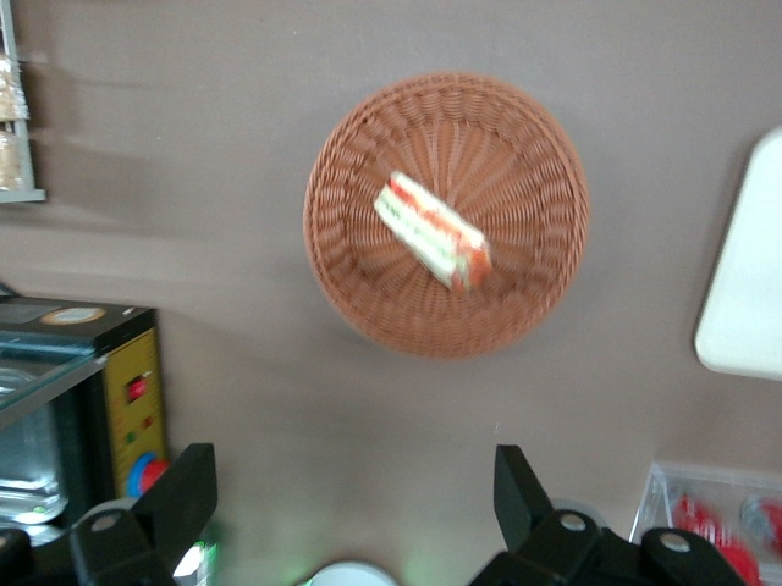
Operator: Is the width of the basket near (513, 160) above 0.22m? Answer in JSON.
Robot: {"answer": true}
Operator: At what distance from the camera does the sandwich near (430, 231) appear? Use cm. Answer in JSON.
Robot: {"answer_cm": 44}
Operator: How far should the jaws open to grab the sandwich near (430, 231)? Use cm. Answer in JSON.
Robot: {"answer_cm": 5}
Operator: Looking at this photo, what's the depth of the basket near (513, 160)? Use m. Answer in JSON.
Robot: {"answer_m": 0.51}
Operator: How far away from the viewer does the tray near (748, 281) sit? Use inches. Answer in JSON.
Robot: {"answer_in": 21}
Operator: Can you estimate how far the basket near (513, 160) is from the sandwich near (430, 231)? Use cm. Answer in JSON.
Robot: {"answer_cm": 14}
